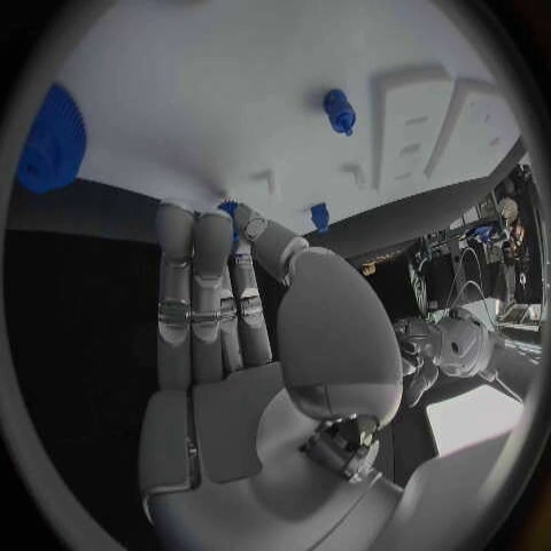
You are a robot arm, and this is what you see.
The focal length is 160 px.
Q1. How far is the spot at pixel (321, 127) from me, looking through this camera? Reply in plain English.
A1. It's roughly 77 millimetres from the lens.

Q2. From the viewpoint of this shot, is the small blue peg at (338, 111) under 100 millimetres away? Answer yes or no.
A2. Yes.

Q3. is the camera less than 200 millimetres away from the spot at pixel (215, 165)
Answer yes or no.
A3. Yes.

